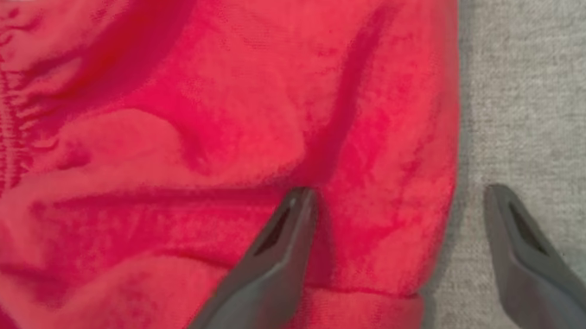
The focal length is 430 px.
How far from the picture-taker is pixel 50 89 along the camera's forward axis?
130mm

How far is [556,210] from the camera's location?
0.278 ft

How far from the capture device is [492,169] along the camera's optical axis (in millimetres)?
93

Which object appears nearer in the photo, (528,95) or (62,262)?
(528,95)

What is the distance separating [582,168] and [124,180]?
4.32 inches

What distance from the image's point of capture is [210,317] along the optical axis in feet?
0.247

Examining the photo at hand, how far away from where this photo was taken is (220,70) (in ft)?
0.371

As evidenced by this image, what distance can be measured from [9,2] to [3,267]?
0.073 m

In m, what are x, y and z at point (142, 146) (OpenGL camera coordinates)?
(-0.039, 0.005, -0.122)

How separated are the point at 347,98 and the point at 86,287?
0.077 metres

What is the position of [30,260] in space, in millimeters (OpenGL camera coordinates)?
(-65, -24, -120)

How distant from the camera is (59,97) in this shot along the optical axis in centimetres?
13.2

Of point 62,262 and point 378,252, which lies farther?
point 62,262

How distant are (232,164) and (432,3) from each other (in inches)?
2.42

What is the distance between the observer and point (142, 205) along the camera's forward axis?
0.392 feet

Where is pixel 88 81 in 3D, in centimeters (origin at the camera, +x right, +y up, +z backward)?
(-5.5, 2.3, -12.9)

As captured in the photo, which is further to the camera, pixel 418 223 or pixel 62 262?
pixel 62 262

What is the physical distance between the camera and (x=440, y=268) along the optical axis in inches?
3.78

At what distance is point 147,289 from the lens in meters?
0.108

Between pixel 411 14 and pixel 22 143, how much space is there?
11.6 cm
